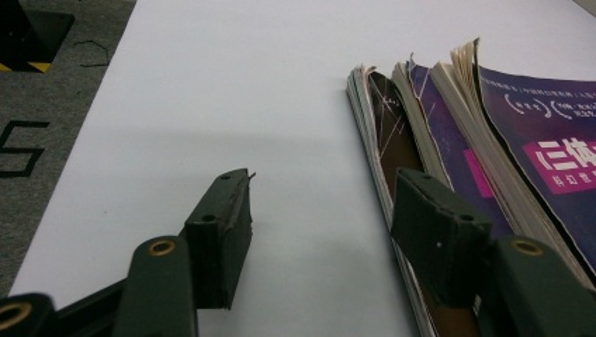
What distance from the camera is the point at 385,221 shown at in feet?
0.42

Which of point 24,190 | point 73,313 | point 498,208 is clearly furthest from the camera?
point 24,190

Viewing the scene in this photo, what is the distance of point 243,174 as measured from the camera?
0.09 m

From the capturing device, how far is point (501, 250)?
61 mm

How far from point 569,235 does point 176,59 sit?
7.56 inches

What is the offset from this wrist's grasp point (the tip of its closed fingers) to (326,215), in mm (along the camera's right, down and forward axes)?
(2, 12, 12)

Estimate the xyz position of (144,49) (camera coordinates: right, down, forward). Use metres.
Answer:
(-0.085, -0.066, 0.167)

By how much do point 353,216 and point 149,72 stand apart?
0.414ft

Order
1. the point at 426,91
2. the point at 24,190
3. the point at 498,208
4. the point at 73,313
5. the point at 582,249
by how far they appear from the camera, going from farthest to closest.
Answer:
1. the point at 24,190
2. the point at 426,91
3. the point at 498,208
4. the point at 582,249
5. the point at 73,313

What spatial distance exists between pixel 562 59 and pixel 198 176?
311mm

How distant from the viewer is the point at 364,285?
0.11 metres

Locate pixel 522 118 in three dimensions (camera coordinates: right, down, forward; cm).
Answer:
(11.0, -2.5, 14.9)

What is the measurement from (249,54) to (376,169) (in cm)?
10.4

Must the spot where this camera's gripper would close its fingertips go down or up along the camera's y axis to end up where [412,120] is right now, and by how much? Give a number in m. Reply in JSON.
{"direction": "up", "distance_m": 0.031}

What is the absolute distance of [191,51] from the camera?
17.3 centimetres

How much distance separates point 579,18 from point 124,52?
0.43 meters

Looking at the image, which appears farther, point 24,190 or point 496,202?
point 24,190

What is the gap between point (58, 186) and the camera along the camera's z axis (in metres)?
0.11

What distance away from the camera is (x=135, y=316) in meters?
0.05

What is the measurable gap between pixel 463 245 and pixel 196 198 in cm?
9.3

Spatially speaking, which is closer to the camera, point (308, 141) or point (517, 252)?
point (517, 252)

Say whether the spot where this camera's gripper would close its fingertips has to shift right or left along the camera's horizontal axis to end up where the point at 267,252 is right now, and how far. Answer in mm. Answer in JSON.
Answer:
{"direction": "left", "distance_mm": 21}

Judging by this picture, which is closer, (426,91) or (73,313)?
(73,313)

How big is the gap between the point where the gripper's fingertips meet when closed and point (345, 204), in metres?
0.02

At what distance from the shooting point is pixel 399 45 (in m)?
0.22

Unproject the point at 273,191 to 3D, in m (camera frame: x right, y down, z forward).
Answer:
(-0.010, 0.010, 0.128)

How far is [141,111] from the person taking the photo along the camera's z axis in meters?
0.14
